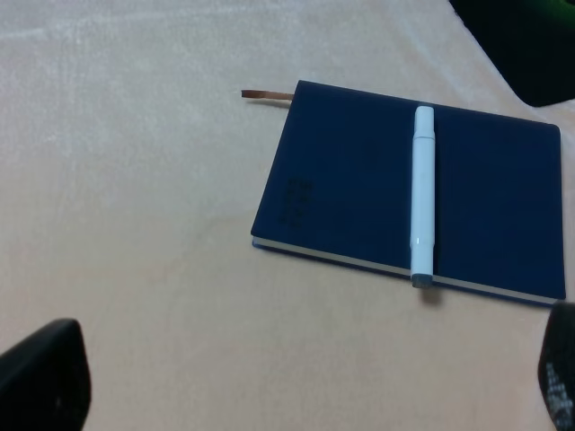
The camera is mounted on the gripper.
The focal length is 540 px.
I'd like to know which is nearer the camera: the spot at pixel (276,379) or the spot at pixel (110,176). spot at pixel (276,379)
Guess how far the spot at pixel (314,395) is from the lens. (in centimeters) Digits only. 32.9
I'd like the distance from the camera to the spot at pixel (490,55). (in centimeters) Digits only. 48.4
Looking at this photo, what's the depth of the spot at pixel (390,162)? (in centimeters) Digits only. 40.4
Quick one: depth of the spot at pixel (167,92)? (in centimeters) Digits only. 45.6
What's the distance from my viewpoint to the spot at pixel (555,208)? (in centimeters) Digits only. 39.0
